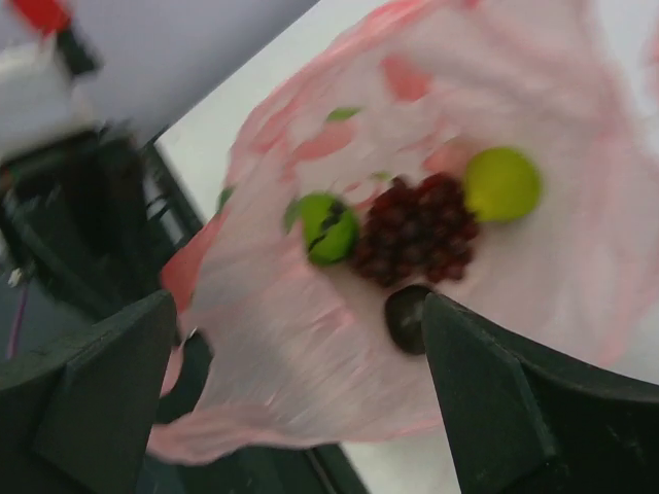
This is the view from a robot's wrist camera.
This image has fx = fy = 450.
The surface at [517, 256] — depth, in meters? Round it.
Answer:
around 0.45 meters
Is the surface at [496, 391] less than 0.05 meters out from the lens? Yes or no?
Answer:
no
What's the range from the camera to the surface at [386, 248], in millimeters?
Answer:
around 440 millimeters
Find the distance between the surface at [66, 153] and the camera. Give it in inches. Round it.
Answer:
around 8 inches
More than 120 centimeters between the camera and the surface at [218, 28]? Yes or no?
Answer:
no
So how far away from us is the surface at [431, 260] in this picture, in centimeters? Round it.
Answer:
around 44 centimeters
